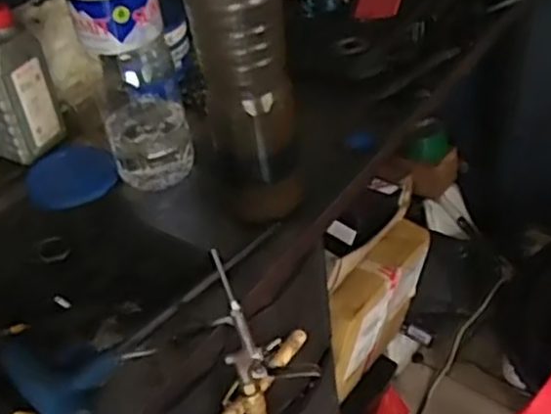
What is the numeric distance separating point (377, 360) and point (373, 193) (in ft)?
1.277

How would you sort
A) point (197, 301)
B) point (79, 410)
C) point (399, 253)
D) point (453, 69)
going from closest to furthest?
1. point (79, 410)
2. point (197, 301)
3. point (453, 69)
4. point (399, 253)

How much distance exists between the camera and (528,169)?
4.265 feet

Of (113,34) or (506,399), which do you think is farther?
(506,399)

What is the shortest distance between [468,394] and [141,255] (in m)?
1.020

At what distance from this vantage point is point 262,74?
2.137 ft

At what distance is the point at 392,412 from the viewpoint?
147.1 cm

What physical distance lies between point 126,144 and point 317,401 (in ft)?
1.531

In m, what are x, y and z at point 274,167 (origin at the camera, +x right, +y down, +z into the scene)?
(-0.001, -0.039, 0.718)

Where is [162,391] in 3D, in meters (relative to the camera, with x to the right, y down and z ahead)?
(-0.098, 0.159, 0.615)

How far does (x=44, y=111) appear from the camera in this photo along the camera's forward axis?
2.788 feet

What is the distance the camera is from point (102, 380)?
0.614 m

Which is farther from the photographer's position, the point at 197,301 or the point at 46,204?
the point at 46,204

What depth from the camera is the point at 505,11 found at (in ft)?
3.324

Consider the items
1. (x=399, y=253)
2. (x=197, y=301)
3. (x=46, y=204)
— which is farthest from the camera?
(x=399, y=253)

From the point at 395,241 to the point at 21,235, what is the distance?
2.200 ft

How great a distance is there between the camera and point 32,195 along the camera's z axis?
0.833 m

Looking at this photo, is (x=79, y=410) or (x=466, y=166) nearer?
(x=79, y=410)

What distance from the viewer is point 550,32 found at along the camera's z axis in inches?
41.65

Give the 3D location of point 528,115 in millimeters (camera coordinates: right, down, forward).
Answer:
(429, -156, 1196)

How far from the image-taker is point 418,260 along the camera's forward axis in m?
1.262

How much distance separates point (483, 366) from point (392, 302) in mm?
481

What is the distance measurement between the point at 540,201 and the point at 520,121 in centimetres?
21.6
